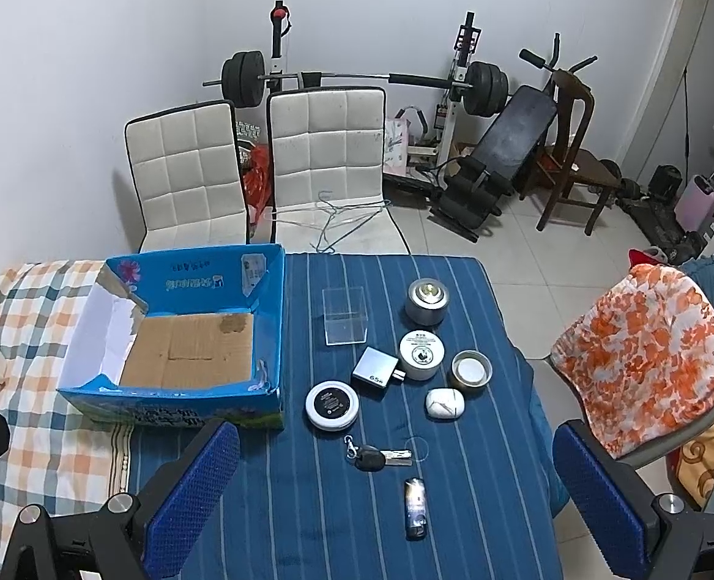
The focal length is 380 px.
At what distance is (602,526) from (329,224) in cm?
122.0

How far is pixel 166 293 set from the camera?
1.928ft

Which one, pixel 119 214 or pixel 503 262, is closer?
pixel 119 214

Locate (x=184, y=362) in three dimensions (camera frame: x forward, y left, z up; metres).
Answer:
(0.547, 0.277, -0.110)

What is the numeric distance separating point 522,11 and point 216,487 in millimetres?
2463

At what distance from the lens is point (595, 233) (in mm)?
2047

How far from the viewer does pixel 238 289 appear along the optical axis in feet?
1.951

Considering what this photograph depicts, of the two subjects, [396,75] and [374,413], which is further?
[396,75]

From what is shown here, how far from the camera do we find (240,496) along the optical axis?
417 mm

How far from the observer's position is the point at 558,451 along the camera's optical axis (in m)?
0.098

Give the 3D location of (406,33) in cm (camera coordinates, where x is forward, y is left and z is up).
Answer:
(177.6, -24.0, 147.7)

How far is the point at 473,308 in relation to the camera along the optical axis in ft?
2.116

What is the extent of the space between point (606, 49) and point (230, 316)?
2664 mm

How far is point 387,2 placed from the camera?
5.347ft

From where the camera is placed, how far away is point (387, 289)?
0.662 meters

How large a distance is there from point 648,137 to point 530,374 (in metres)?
2.588

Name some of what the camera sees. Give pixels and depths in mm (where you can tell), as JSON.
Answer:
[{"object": "silver tin", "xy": [426, 300], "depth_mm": 592}, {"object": "lighter", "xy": [416, 508], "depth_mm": 411}, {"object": "round white-rimmed disc", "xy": [330, 405], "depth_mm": 492}, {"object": "clear plastic box", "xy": [345, 315]}, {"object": "orange cloth", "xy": [650, 358], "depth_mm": 605}, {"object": "open blue cardboard box", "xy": [271, 319], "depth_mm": 510}]

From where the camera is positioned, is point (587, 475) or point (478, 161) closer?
point (587, 475)
